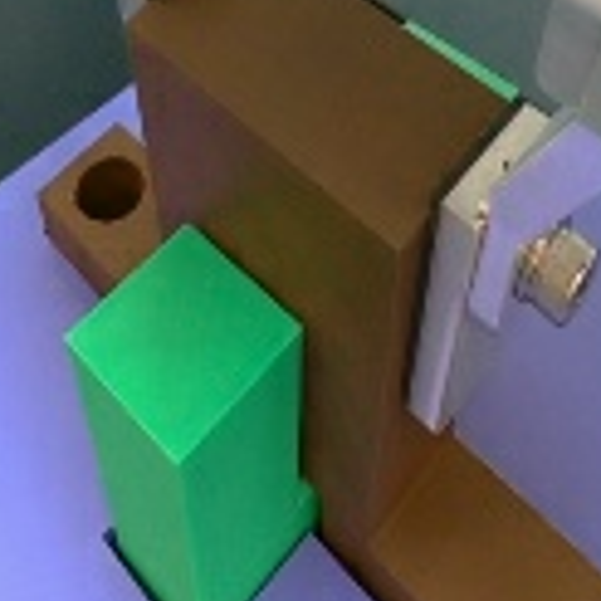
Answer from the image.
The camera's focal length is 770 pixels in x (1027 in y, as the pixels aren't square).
Could you estimate how far the spot at pixel (x=153, y=559) is from the camera? Measure in cm. Tell me briefly.
Around 15.6 cm.
Could you estimate how far the spot at pixel (x=456, y=359) is from the camera? Measure in cm. Tell me briefly.
Around 12.6 cm.
Could you estimate how far the spot at pixel (x=451, y=437) is from the camera? Measure in cm. Tell me briefly.
Around 17.7 cm.
Could you estimate how far the spot at pixel (x=90, y=539) is from the camera? Measure in cm. Tell me briefly.
Around 17.1 cm.
Could you estimate how far the spot at pixel (x=168, y=373) is from the camera? Measure in cm. Tell me briefly.
Around 12.9 cm.
Could you estimate how far the spot at pixel (x=427, y=320) is from the camera? Measure in cm. Tell me briefly.
Around 12.4 cm.
Work out how far the spot at pixel (x=183, y=85) is from the camera's viewpoint. Measure in cm. Tell me briefly.
About 13.0 cm from the camera.
